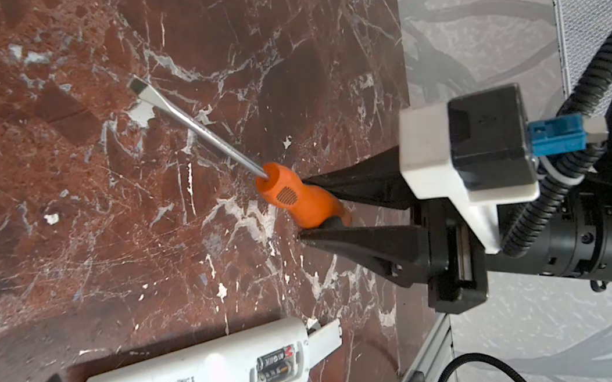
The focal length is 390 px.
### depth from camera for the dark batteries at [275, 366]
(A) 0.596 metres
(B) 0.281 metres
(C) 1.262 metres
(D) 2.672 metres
(B)

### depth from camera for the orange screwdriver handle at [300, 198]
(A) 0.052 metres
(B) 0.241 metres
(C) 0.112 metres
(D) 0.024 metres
(B)

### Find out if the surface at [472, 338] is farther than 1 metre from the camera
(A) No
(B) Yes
(A)

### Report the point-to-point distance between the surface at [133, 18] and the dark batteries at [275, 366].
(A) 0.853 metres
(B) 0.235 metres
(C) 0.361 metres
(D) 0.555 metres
(B)

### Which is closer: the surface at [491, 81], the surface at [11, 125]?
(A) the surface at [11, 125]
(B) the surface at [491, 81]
(A)

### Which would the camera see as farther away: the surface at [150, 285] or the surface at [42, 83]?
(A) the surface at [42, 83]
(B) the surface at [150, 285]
(B)

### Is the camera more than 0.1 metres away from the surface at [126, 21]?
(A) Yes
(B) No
(A)

